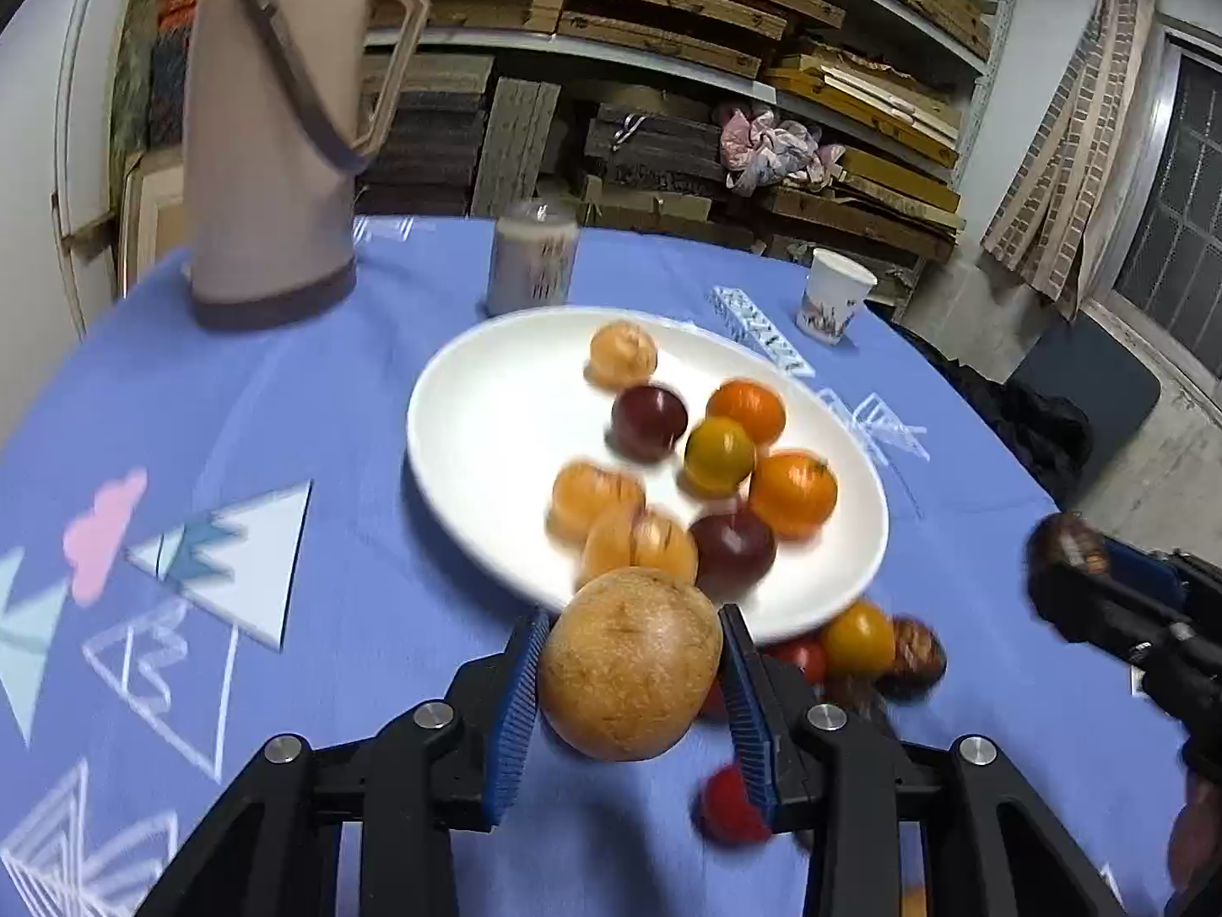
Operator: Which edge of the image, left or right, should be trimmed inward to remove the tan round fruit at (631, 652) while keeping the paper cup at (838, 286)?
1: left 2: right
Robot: 1
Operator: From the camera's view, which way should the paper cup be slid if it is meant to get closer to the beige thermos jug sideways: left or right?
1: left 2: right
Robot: 1
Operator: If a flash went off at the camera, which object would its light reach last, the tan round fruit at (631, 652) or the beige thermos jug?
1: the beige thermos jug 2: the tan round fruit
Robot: 1
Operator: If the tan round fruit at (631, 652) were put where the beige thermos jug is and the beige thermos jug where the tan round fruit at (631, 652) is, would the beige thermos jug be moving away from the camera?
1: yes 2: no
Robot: 2
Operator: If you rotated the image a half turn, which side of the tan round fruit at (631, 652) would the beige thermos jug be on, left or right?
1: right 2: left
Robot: 1
